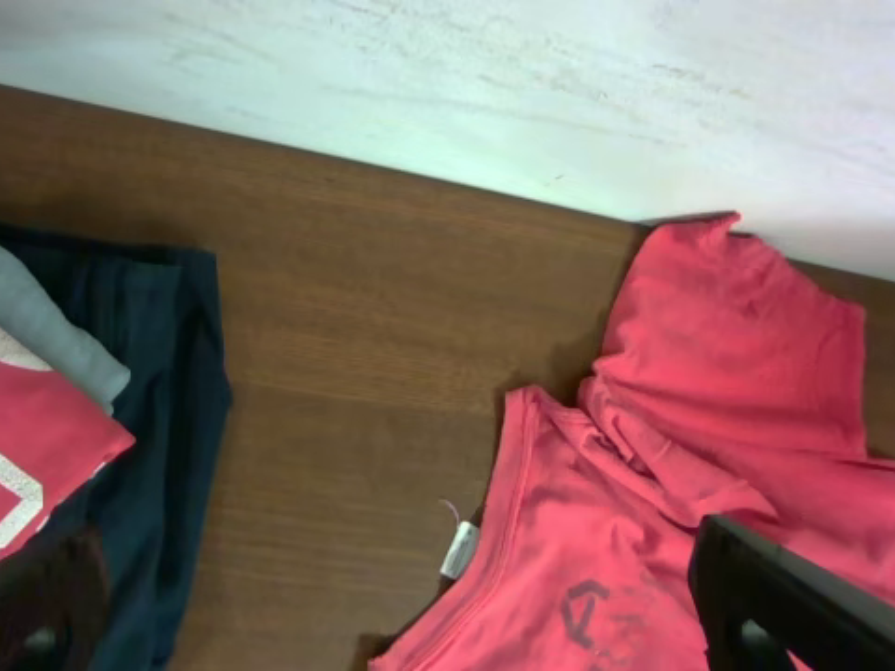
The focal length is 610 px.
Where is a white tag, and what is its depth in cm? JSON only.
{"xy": [461, 552], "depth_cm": 34.9}
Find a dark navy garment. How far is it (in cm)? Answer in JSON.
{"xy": [133, 295], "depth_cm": 28.6}
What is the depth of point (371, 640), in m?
0.330
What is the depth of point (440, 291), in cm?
37.5
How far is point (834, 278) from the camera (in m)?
0.452
